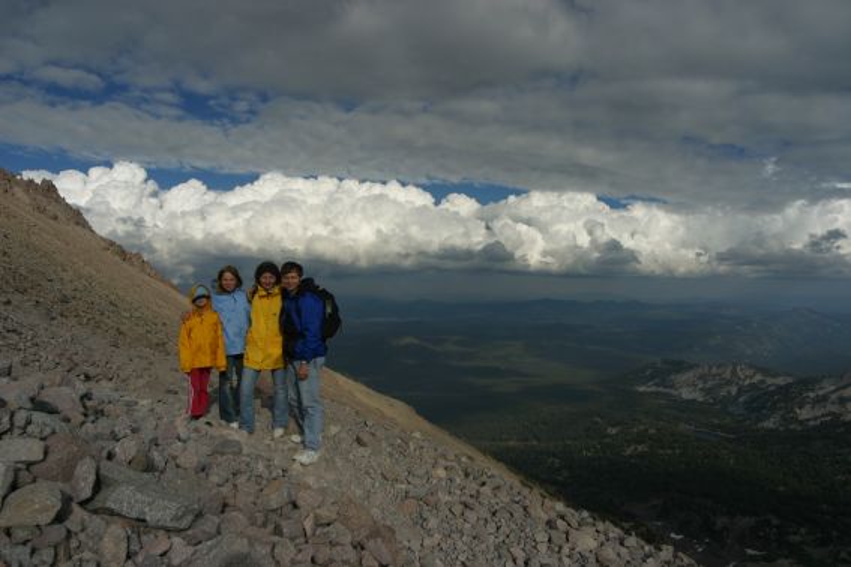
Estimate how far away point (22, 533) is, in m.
6.812
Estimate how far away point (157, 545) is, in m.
7.564
